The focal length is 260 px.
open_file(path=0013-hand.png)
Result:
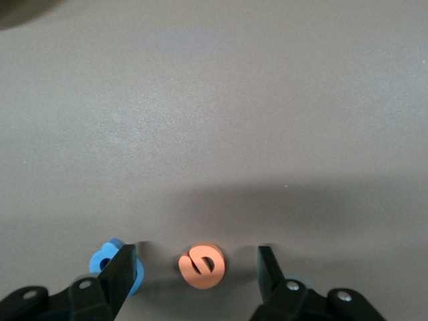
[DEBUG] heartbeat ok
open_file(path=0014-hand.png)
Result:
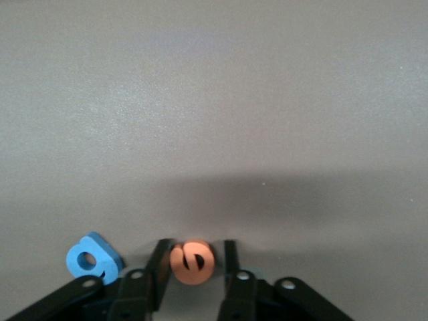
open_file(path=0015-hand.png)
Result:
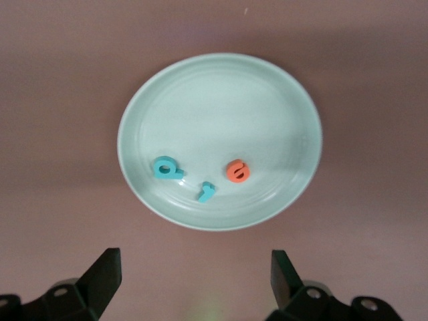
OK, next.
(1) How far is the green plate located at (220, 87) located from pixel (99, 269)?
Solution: 17.7 cm.
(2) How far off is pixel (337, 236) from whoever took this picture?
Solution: 35.8 cm.
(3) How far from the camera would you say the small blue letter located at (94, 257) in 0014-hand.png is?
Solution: 15.6 cm.
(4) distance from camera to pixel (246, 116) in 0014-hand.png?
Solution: 15.8 cm.
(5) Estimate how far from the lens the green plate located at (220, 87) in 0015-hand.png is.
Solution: 23.8 cm.
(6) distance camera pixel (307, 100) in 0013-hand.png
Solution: 15.7 cm.
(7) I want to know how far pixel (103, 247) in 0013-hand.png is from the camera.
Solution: 15.5 cm.
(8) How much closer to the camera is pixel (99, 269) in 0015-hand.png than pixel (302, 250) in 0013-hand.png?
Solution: 3.3 cm.
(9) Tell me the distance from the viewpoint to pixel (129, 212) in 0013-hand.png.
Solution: 16.0 cm.
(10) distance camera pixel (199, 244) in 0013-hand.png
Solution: 15.6 cm.
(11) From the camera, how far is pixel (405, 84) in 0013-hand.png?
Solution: 15.5 cm.
